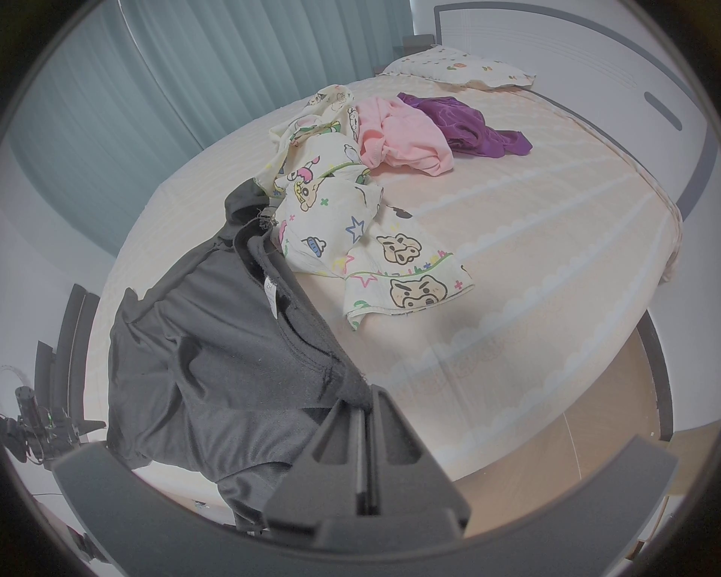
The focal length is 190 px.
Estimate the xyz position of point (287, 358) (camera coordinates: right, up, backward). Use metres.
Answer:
(-0.064, -0.061, -0.160)

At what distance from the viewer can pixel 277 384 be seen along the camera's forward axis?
15.4 cm

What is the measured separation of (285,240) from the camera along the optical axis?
19.1cm

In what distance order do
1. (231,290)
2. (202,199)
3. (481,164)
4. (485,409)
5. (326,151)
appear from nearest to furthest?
1. (485,409)
2. (326,151)
3. (231,290)
4. (481,164)
5. (202,199)

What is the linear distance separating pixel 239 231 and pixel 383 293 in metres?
0.192

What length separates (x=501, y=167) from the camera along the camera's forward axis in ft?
0.781

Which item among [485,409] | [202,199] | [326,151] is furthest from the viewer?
[202,199]

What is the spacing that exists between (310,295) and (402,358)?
0.112 m

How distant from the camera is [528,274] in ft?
0.527

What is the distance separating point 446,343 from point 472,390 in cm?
4.5

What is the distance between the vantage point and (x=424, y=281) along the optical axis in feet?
0.588

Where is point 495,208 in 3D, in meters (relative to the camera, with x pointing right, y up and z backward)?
(0.173, 0.102, -0.205)

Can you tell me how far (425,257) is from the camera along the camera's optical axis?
0.189 metres

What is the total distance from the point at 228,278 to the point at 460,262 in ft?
0.875

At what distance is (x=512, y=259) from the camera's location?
17.2cm

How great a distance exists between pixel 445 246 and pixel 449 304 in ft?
0.214

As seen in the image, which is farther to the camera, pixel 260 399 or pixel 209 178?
pixel 209 178

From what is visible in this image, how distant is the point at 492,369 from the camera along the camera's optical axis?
0.135 m

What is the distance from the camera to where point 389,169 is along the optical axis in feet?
0.898

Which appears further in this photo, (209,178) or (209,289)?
(209,178)

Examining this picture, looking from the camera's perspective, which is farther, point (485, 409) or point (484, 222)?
point (484, 222)

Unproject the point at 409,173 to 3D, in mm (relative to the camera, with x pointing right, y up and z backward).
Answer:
(76, 174, -261)

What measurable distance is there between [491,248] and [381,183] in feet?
0.571
